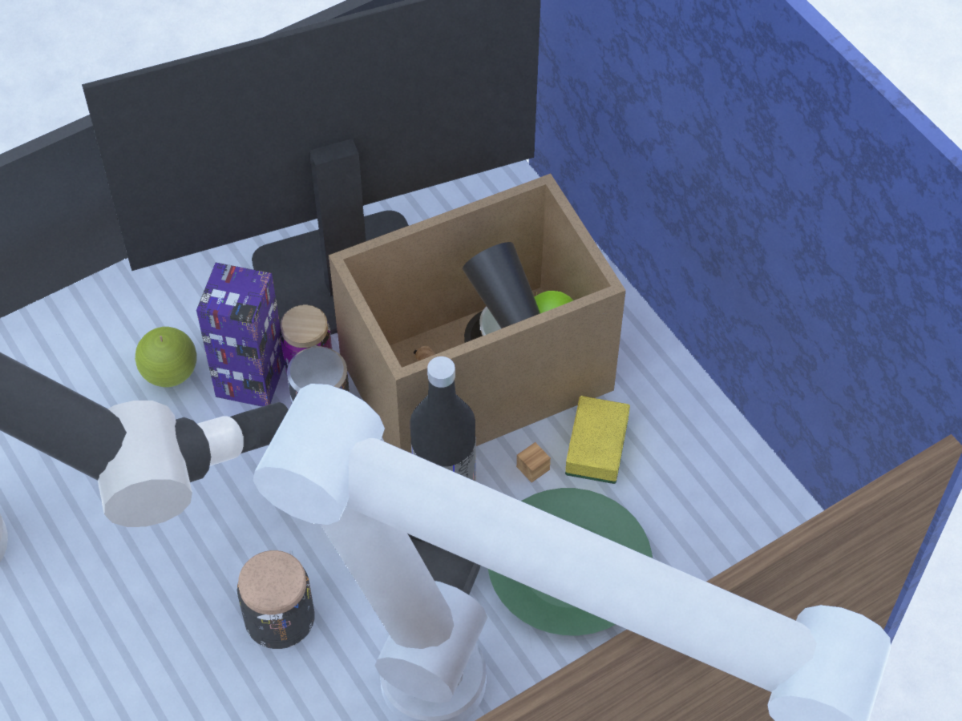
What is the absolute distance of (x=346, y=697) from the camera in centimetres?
207.2

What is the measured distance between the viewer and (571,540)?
170.2 centimetres

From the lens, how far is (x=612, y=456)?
87.16 inches

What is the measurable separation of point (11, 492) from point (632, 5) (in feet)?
3.28

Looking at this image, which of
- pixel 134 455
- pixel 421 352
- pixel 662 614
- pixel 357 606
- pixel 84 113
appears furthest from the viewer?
pixel 84 113

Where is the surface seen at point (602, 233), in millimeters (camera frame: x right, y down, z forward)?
(185, -193, 2710)

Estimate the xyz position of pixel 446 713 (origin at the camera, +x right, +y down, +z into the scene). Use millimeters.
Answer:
(-40, 401, 2024)

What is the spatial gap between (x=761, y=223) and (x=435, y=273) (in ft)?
1.37

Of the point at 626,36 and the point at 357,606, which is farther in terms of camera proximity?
the point at 626,36

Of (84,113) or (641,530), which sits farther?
(84,113)

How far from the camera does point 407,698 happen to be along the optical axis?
203.5 centimetres

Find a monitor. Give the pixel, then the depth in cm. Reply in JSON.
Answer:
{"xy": [315, 132], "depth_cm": 215.0}

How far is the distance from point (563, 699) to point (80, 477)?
78.4 cm

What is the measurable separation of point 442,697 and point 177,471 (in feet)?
1.26

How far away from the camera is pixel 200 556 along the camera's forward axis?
217.4 cm

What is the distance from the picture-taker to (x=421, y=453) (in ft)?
6.78

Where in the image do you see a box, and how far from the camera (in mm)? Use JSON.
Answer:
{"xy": [241, 334], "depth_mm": 2162}

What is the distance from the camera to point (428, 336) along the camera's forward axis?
2353 mm

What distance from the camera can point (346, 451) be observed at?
1699 mm
